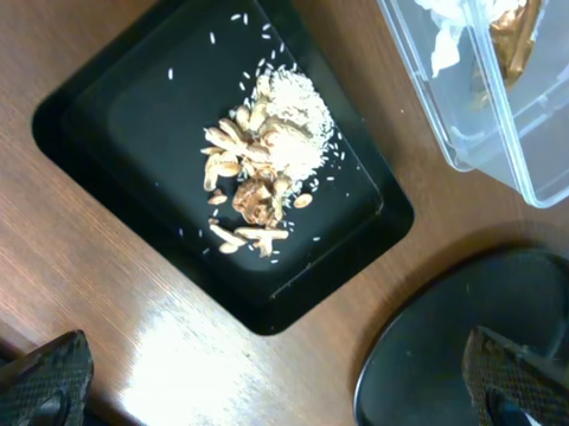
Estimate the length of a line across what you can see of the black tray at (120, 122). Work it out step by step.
Physical span: about 26.6 cm
Edges: (128, 29), (334, 290)
Span in pixels = sqrt((334 - 128)^2 + (290 - 29)^2) = 333 px
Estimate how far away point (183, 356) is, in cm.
38.9
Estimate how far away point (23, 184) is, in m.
0.28
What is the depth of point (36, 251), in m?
0.30
